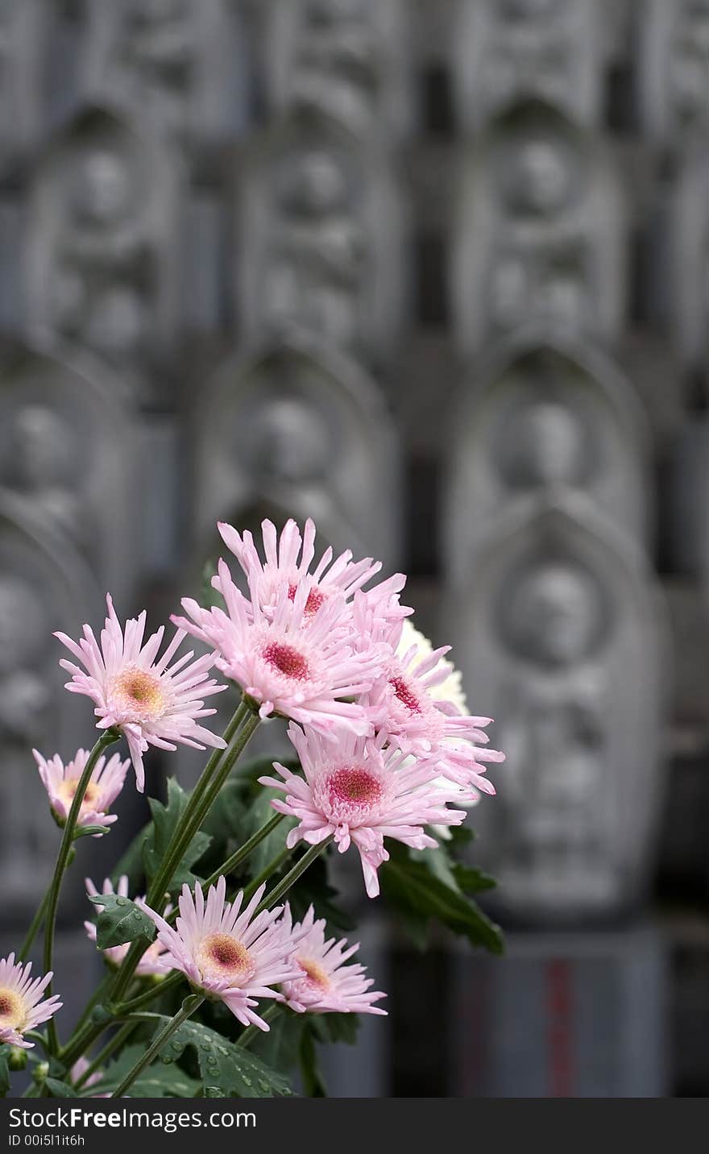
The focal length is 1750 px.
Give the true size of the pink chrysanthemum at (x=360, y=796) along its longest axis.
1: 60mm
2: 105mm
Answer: 1: 60mm
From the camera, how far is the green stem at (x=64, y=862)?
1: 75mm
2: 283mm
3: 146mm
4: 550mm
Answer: 4: 550mm
